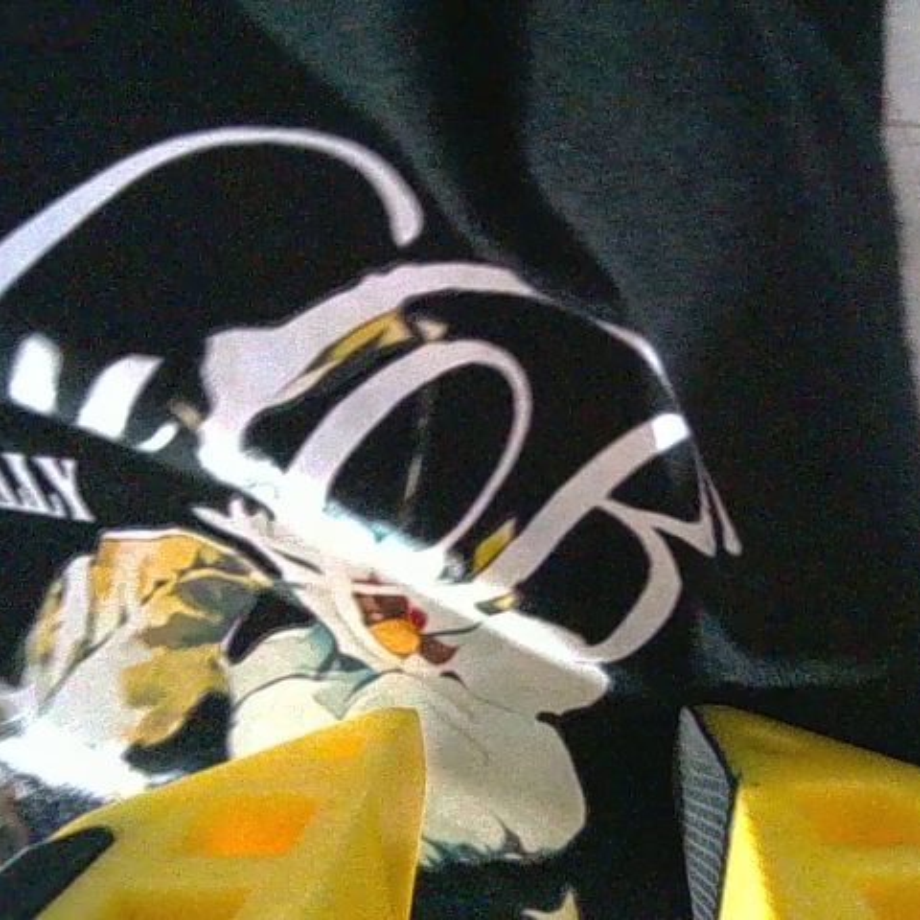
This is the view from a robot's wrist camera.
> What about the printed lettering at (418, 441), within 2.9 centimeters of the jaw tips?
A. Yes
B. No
B
